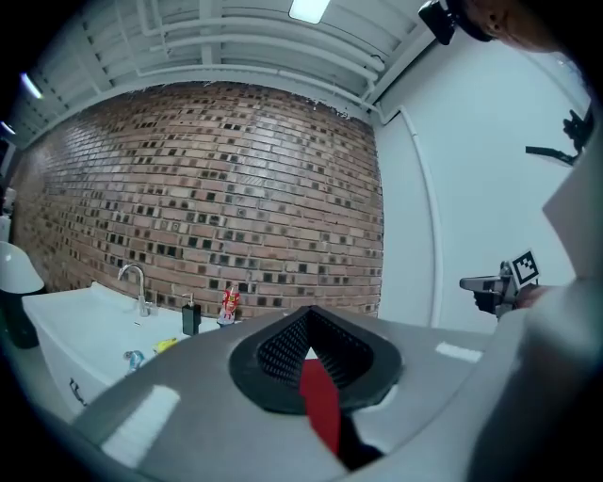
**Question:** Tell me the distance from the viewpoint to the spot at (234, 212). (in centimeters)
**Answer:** 66.3 centimeters.

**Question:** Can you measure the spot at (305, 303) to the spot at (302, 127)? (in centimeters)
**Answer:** 113.4 centimeters.

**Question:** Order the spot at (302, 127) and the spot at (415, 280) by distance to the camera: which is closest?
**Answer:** The spot at (415, 280).

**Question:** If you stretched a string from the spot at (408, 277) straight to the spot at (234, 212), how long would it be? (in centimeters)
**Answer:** 102.0 centimeters.

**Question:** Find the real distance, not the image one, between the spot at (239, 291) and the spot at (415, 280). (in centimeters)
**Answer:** 93.3 centimeters.

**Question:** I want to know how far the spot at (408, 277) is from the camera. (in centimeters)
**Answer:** 70.6 centimeters.

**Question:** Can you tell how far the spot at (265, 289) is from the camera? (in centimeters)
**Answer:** 67.1 centimeters.

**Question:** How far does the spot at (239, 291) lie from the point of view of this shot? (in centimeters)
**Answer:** 63.3 centimeters.

